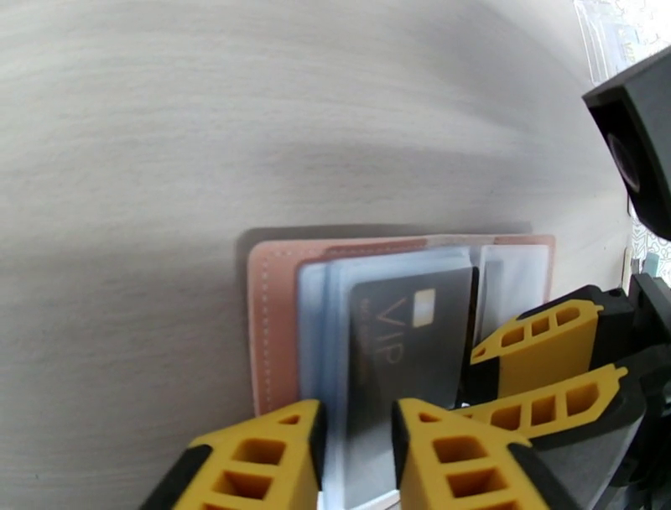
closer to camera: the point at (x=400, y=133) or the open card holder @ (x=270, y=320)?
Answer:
The open card holder @ (x=270, y=320).
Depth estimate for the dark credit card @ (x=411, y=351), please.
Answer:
10.4 cm.
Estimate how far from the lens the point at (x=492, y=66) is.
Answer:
14.3 cm.
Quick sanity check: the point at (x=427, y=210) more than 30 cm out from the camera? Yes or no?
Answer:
No.
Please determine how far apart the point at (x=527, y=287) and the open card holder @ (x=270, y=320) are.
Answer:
13.1 cm.
